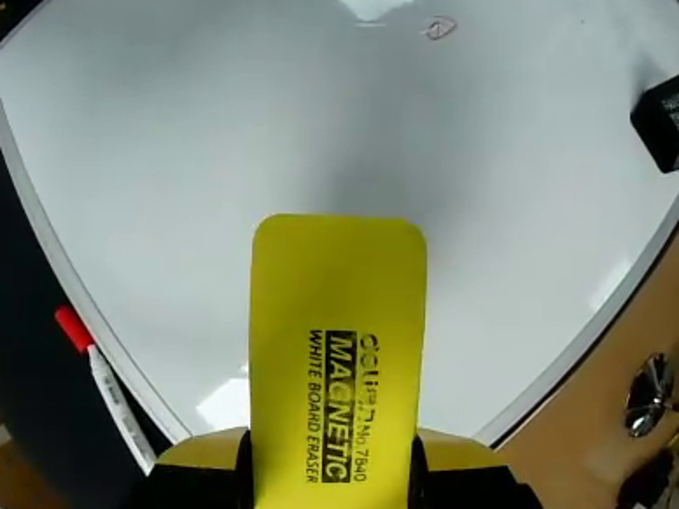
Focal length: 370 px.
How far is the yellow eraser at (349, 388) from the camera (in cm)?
9.4
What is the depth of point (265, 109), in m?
0.23
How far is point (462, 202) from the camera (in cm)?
23.7
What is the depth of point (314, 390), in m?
0.09
